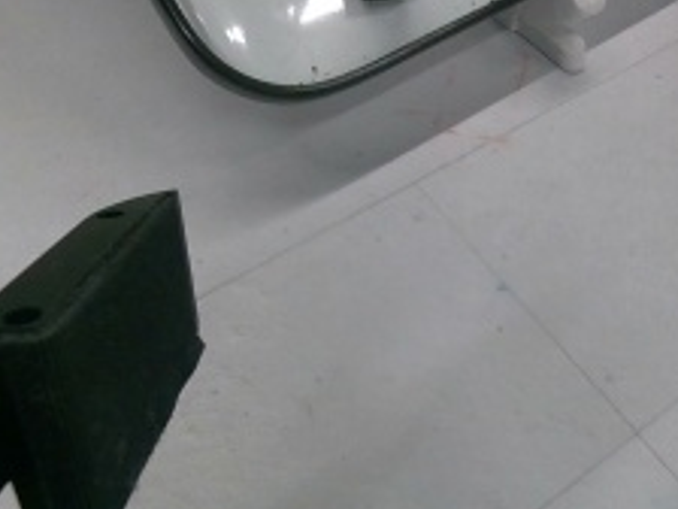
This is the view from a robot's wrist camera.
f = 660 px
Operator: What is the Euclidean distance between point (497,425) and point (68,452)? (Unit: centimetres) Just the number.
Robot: 10.5
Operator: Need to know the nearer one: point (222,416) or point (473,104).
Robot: point (222,416)
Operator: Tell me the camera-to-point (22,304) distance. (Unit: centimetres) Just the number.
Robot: 7.5
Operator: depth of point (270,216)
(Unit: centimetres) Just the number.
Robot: 19.1
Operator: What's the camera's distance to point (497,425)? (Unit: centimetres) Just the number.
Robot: 15.1
